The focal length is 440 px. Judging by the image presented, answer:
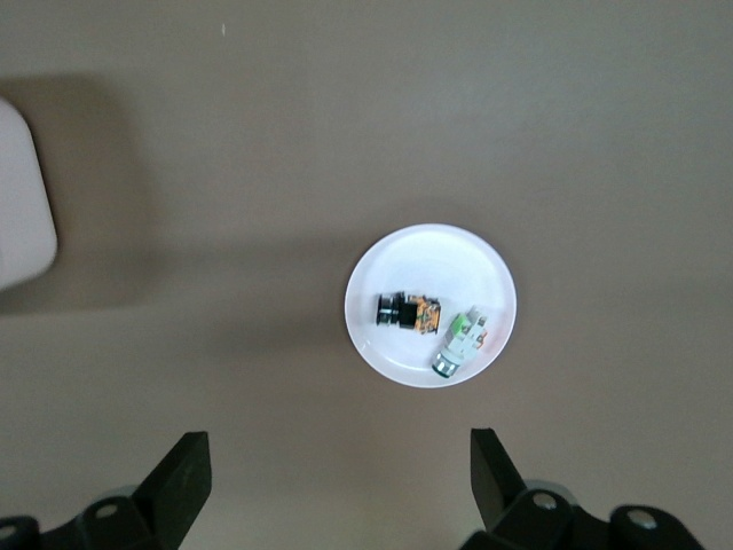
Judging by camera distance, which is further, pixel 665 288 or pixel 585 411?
pixel 585 411

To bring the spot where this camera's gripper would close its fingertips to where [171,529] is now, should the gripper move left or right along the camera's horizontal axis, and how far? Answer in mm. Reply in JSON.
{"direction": "left", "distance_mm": 44}

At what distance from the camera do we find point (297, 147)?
464mm

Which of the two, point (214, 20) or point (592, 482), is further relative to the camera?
point (592, 482)

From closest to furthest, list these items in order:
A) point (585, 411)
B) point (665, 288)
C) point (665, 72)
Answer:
point (665, 72) → point (665, 288) → point (585, 411)

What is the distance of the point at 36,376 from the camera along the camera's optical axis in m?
0.547

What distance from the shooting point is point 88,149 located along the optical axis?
477 mm

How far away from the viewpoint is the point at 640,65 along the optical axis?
1.399ft

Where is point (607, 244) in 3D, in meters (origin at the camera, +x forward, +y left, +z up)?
(0.468, -0.253, 0.034)

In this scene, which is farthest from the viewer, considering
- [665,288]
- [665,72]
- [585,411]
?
[585,411]

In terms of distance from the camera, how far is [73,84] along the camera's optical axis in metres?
0.462

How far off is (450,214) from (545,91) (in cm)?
15.2

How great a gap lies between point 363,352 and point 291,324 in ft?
0.294

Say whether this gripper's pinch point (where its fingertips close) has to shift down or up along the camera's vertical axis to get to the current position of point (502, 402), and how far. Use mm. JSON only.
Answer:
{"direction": "down", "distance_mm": 88}

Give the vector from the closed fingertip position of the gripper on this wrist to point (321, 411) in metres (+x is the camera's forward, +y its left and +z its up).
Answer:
(0.372, 0.047, -0.103)

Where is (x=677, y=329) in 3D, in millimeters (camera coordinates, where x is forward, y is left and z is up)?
(485, -341, -58)

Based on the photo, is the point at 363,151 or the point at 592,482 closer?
the point at 363,151

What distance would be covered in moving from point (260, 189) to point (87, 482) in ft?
1.505

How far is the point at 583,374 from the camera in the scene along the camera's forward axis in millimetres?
504

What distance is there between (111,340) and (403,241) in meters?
0.370

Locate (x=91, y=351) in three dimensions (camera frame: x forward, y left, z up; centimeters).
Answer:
(53.5, 33.8, -9.0)

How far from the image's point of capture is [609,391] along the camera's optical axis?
0.507 metres

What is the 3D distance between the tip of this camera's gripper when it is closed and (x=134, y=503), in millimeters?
72

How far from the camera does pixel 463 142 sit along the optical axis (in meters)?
0.454

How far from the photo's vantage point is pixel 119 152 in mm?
476

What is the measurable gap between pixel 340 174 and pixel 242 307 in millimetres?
189

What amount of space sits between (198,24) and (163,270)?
263mm
